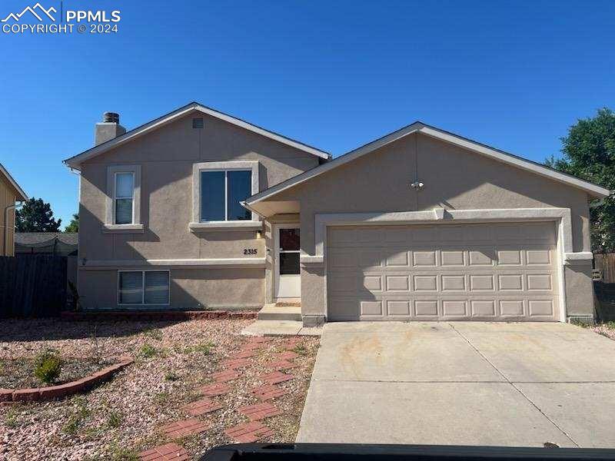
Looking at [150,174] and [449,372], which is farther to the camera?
[150,174]

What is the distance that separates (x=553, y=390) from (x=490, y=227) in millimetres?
4667

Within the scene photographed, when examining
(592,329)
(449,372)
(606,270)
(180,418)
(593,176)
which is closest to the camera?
(180,418)

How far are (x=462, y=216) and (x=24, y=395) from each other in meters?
8.32

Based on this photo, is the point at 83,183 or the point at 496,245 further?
the point at 83,183

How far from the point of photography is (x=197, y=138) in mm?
12273

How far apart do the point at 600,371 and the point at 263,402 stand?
4.76 m

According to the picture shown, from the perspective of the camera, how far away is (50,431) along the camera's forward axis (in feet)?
14.4

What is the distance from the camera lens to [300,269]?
9.49m

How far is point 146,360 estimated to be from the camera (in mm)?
6973

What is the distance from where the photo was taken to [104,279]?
12273mm

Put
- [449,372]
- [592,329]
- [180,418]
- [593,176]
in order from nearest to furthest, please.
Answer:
[180,418]
[449,372]
[592,329]
[593,176]

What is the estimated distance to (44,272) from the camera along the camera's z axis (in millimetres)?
12602

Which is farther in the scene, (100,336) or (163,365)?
(100,336)

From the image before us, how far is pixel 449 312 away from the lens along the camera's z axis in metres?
9.28

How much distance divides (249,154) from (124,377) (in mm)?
7446

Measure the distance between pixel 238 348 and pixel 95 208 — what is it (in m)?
7.38

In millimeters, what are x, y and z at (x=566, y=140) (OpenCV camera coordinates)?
(16152, -5623, 26234)

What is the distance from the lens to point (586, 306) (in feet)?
29.3

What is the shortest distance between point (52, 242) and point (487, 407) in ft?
100

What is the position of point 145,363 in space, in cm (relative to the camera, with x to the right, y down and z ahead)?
(-262, 215, 682)

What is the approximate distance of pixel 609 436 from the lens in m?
4.02

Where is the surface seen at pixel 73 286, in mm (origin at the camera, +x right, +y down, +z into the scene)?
(-6891, 1641, 12406)
